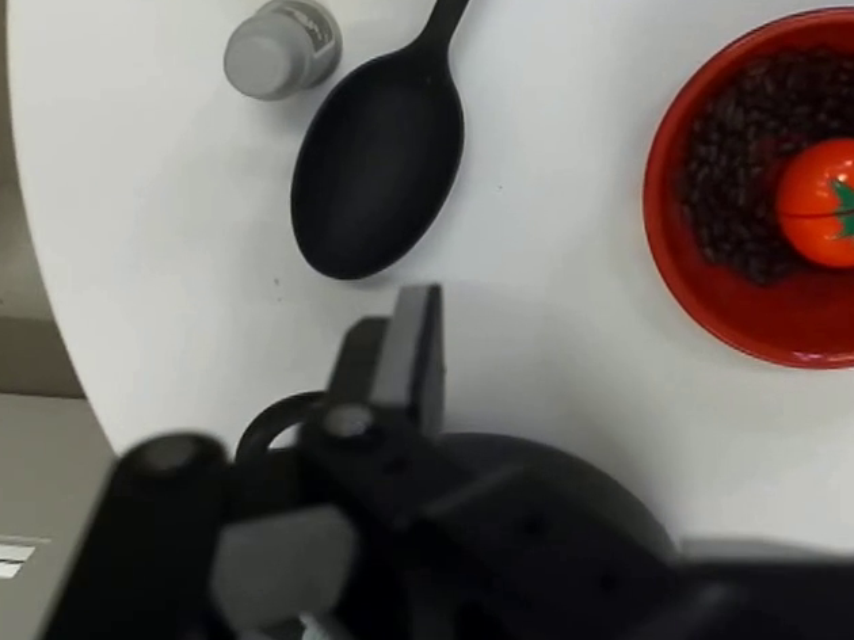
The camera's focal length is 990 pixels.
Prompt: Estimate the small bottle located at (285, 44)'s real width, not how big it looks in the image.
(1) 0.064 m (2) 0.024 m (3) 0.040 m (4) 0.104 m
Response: 3

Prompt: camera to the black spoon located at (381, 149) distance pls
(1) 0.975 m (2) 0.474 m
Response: 2

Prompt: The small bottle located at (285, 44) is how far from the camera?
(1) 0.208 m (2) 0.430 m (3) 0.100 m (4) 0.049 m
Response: 2

